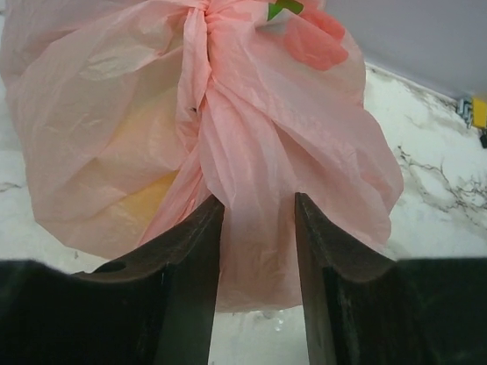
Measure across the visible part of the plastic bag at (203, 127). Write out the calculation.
True size ≈ 18.5 cm
Edges: (16, 127), (378, 127)
Size in the image = 378 − 16 = 362 px
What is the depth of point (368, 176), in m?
0.15
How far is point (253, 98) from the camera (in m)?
0.14
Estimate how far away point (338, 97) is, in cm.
17.1
